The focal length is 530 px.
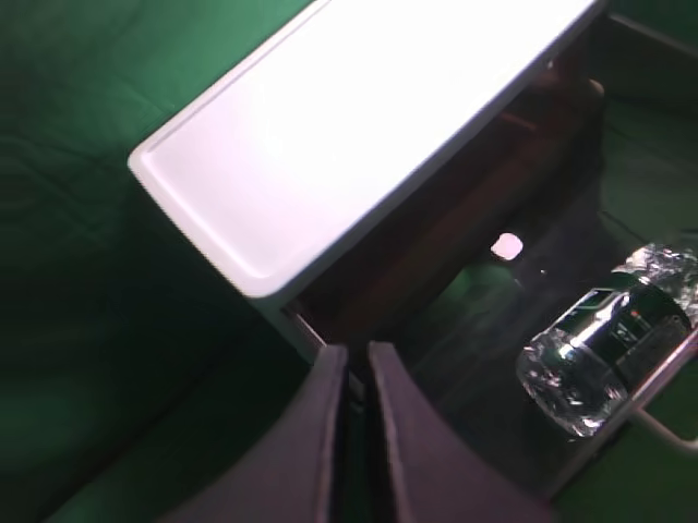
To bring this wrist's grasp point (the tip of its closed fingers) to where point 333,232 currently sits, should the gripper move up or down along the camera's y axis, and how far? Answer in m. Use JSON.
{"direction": "up", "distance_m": 0.039}

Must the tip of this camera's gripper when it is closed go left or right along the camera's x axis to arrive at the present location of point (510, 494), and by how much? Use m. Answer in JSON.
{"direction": "right", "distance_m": 0.018}

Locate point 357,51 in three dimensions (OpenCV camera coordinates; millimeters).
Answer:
(6, -144, 402)

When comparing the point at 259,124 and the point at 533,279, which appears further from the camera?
the point at 533,279

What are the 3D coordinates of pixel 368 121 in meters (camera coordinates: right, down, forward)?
(0.013, -0.083, 0.364)

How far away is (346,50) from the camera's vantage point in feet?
1.331

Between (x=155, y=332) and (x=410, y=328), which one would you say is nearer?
(x=410, y=328)

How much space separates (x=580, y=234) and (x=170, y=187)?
39.9 centimetres

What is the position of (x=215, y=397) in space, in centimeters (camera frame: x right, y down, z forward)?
(-15.7, 18.0, 63.3)

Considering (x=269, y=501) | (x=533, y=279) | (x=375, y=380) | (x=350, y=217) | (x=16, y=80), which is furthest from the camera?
(x=533, y=279)

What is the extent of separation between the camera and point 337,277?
0.392 m

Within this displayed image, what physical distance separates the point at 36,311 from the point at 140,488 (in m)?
0.247

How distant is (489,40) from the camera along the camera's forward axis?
1.210 feet

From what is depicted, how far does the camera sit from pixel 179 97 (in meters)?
0.448

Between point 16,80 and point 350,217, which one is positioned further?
point 16,80

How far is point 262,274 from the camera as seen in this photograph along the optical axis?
1.063 ft

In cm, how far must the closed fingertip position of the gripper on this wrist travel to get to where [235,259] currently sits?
22.9

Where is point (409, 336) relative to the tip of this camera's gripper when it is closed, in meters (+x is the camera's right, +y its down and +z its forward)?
(0.048, 0.045, 0.322)

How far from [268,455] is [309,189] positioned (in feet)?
0.928

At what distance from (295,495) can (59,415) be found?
574 mm

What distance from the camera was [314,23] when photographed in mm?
437

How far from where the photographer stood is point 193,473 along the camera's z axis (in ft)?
1.921

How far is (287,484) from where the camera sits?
6.7cm

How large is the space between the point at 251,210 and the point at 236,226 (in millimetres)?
14

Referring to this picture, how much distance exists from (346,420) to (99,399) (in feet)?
1.827

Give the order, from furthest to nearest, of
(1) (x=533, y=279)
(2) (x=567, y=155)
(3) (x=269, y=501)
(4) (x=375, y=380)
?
1. (1) (x=533, y=279)
2. (2) (x=567, y=155)
3. (4) (x=375, y=380)
4. (3) (x=269, y=501)

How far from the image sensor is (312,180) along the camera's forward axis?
0.352 m
